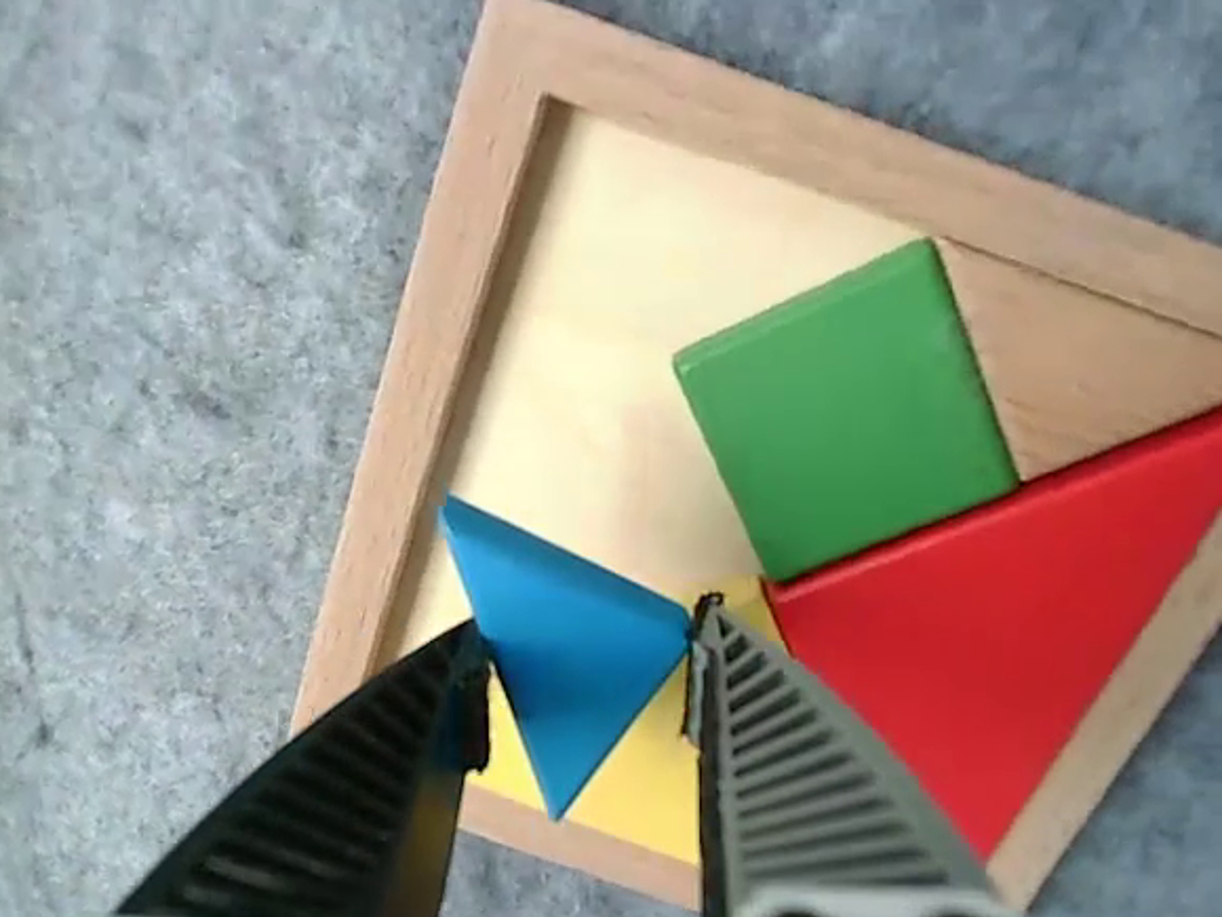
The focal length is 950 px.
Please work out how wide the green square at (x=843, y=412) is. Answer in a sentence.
I'd say 3.5 centimeters.
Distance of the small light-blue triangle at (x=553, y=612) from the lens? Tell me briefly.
11.8 centimeters from the camera.
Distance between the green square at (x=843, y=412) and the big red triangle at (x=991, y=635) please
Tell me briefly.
Roughly 4.0 centimeters.
